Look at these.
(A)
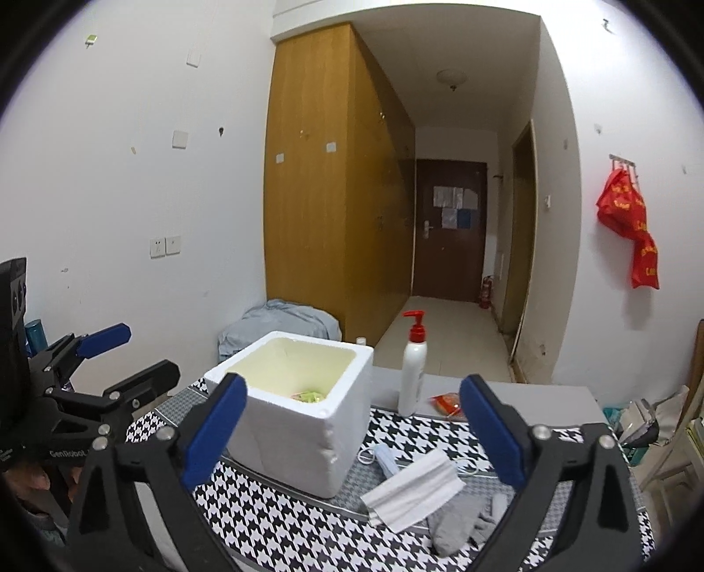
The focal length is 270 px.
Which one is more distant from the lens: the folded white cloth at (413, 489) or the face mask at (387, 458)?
The face mask.
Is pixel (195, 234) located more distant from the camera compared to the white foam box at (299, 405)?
Yes.
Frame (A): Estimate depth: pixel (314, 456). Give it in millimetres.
262 mm.
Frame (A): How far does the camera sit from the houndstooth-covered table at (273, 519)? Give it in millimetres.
246 mm.
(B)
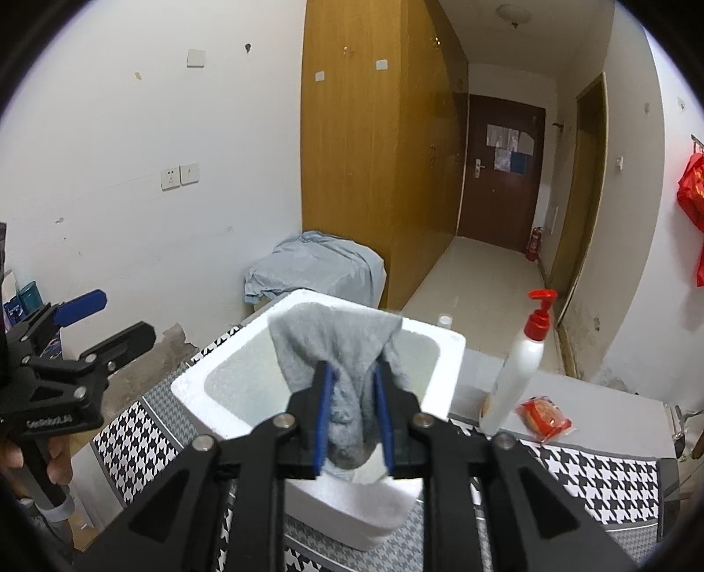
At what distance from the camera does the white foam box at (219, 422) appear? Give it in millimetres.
139 mm.
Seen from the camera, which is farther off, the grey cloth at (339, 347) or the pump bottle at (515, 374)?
The pump bottle.
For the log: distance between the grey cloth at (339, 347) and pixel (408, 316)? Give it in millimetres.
1777 mm.
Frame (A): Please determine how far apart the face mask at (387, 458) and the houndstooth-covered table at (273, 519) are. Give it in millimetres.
179 mm.
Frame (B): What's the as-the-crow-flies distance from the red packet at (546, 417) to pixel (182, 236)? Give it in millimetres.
1234 mm.
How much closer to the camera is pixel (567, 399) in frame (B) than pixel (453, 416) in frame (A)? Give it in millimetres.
129 mm.
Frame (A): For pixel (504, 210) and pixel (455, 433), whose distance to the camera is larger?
Pixel (504, 210).
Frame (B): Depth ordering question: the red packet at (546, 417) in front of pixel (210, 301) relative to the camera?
Yes.
